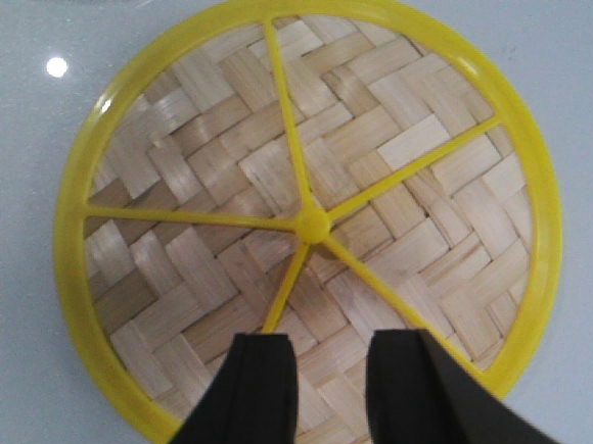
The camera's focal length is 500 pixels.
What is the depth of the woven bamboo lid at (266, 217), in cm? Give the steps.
Actual size ≈ 19.0 cm
Opposite edges: (97, 162), (522, 300)
Apparent size = √((522 − 97)² + (300 − 162)²) = 447 px
Distance = focal length × actual size ÷ apparent size = 500 × 19.0 ÷ 447 = 21.3 cm
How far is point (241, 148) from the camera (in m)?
0.20
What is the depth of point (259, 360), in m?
0.10
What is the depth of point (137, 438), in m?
0.23
